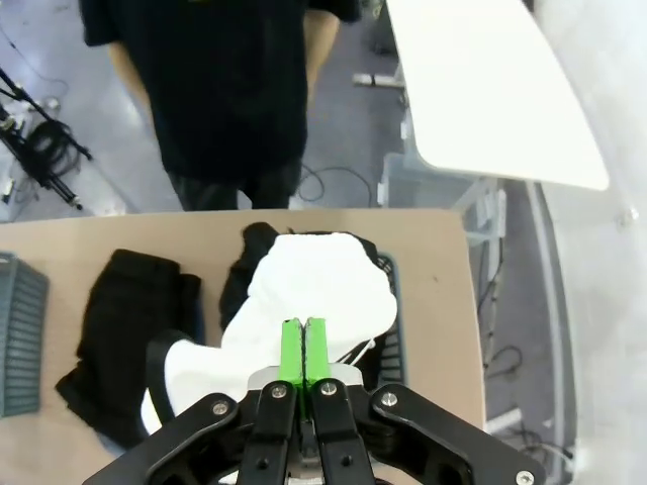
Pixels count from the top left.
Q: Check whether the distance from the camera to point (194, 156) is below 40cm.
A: No
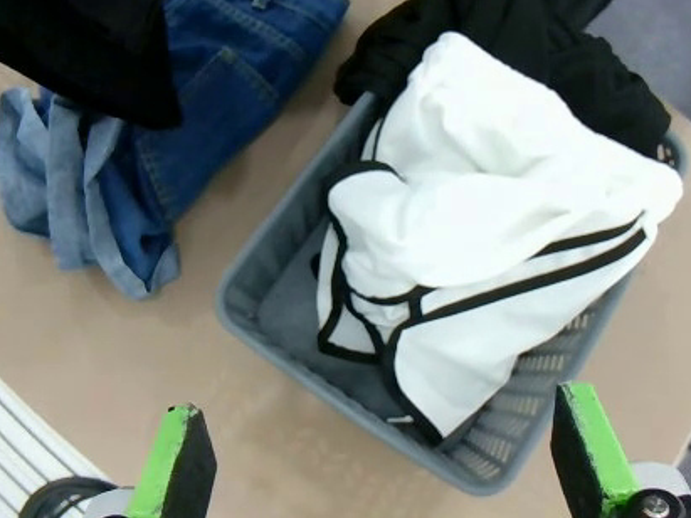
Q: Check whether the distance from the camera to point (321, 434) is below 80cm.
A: Yes
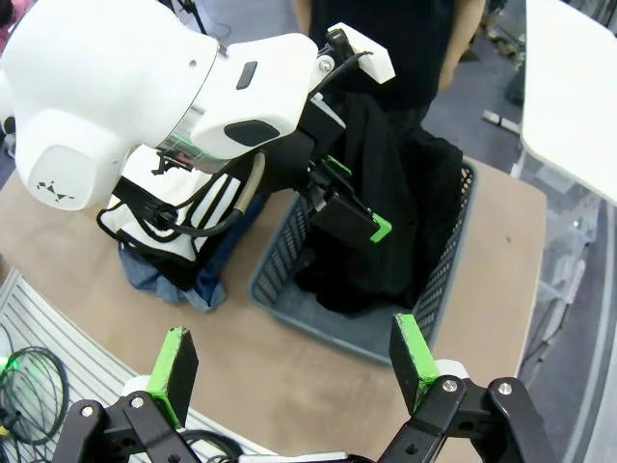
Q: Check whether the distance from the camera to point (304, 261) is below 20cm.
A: No
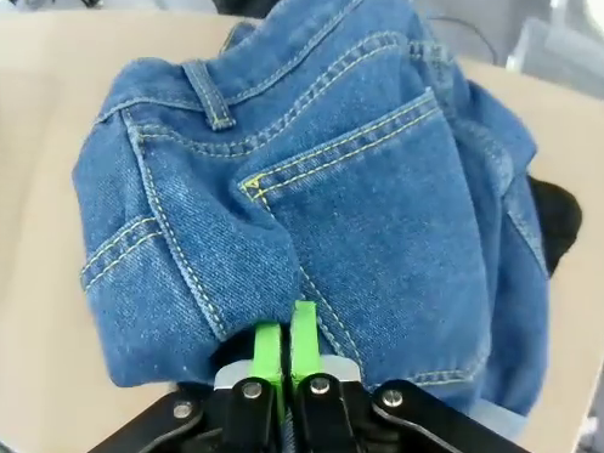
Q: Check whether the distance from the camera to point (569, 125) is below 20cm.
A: No
